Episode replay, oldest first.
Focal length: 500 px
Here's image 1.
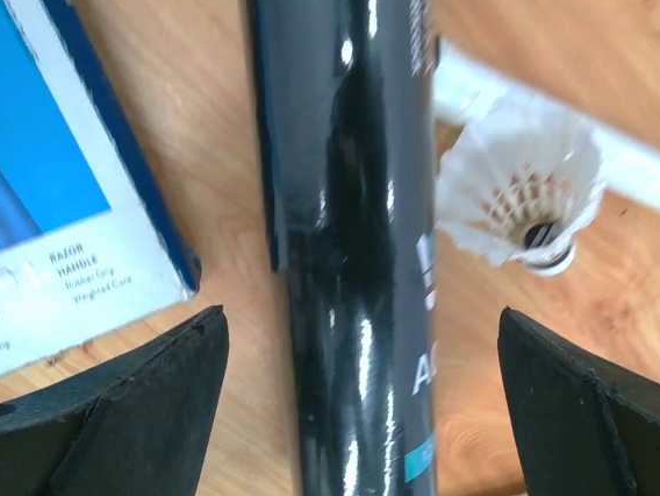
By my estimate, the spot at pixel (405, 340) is 17.8 cm from the camera.
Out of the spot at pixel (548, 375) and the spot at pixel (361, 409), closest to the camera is the spot at pixel (548, 375).
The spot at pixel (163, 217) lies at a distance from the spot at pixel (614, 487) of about 16.4 cm.
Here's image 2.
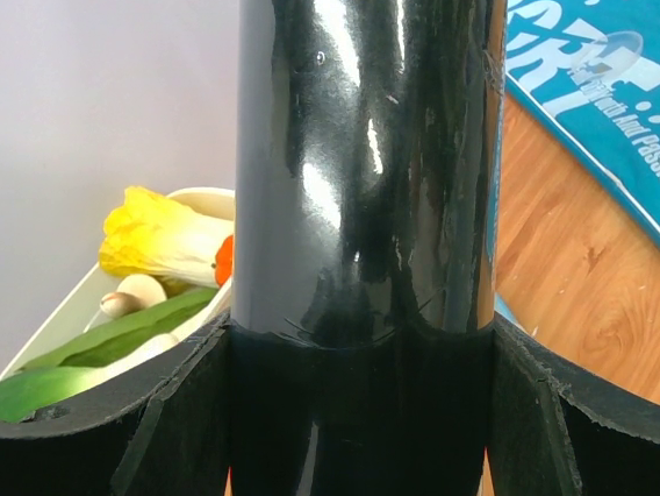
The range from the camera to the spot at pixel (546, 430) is 9.1 cm.
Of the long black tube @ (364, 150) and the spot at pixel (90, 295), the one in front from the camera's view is the long black tube @ (364, 150).
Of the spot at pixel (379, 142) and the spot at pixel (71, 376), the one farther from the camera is the spot at pixel (71, 376).
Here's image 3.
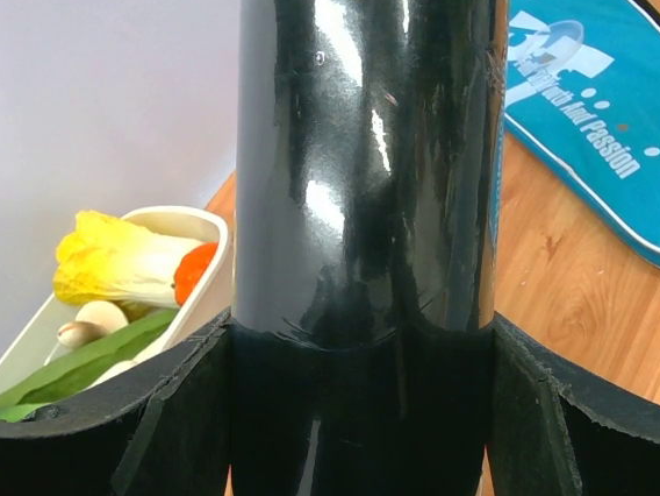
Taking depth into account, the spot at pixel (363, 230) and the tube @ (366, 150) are 1.6 cm apart.
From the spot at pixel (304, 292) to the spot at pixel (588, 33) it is 49.7 cm.
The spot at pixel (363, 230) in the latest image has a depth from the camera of 10.1 cm.
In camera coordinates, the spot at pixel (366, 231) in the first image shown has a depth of 16.4 cm.
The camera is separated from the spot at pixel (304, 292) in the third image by 10.5 cm.
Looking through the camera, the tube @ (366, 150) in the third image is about 9.9 cm away.
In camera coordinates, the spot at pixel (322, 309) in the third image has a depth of 10.4 cm.
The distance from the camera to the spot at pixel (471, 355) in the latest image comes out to 11.1 cm.
